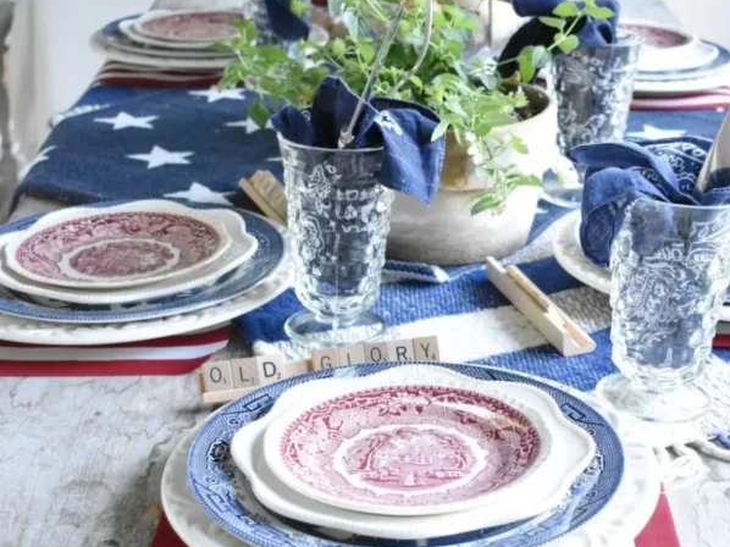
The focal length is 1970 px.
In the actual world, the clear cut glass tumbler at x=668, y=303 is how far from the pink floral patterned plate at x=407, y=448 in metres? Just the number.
0.22
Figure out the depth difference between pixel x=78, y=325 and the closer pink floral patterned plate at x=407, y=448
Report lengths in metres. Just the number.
0.22
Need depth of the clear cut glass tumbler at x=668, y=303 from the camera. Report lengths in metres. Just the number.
1.33
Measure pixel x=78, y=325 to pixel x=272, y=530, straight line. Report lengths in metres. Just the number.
0.37
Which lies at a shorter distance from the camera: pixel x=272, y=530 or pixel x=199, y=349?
pixel x=272, y=530
